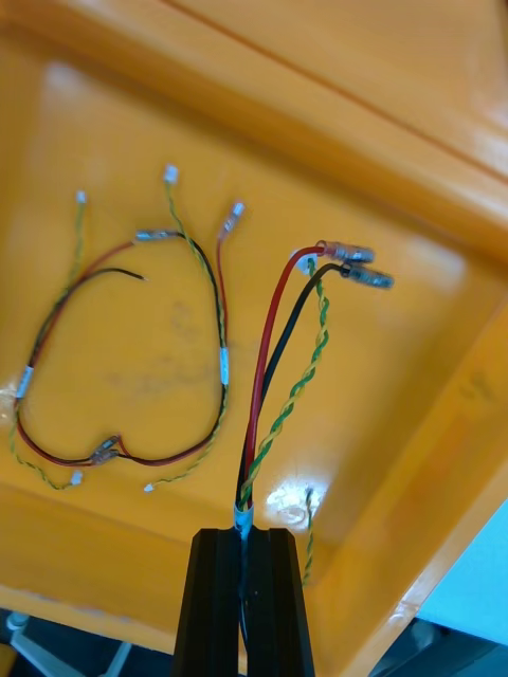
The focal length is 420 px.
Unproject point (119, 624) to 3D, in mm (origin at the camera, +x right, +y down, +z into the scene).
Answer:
(-74, 168, 243)

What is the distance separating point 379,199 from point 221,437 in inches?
6.76

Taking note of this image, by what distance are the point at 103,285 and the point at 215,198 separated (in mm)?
80

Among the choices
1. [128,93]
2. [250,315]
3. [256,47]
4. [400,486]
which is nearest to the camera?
[256,47]

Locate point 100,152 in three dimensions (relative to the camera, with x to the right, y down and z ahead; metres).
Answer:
(-0.075, -0.096, 0.214)

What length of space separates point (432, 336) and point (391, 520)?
0.400ft

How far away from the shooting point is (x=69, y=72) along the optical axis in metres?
0.201

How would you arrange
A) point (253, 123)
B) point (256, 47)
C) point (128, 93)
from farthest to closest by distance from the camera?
point (128, 93) → point (253, 123) → point (256, 47)

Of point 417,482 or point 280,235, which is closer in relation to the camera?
point 280,235

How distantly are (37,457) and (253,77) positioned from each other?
0.257 m

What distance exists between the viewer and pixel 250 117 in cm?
17.6

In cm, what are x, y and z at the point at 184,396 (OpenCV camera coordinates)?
(-3.8, 3.6, 26.3)

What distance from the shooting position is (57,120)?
208 mm

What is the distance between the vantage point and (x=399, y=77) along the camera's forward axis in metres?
0.205

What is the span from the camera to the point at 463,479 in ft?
0.744

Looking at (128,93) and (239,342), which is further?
(239,342)

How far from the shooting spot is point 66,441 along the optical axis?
0.272m

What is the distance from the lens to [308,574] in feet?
1.040

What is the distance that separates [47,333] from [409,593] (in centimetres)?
25.7

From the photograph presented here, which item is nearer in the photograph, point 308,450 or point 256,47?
point 256,47

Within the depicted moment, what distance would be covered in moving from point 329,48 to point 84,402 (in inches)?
9.40

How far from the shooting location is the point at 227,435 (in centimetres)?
27.4

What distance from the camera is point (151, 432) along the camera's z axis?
0.889 feet
